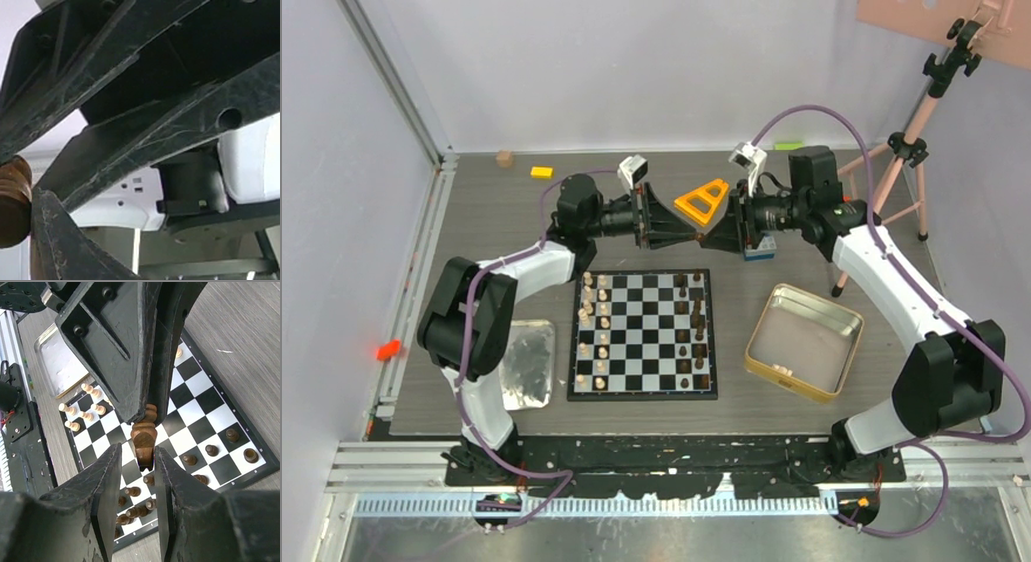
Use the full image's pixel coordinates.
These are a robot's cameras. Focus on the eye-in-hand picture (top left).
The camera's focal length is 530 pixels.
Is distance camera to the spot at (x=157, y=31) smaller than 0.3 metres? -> yes
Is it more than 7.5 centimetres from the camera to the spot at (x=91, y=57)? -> yes
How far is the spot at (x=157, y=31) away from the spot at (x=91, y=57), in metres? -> Best guess: 0.024 metres.
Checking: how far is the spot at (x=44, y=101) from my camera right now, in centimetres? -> Approximately 16.8 centimetres.
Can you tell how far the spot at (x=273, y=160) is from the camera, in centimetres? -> The depth is 46.5 centimetres.
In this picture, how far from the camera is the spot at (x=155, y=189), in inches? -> 21.5 inches or so.
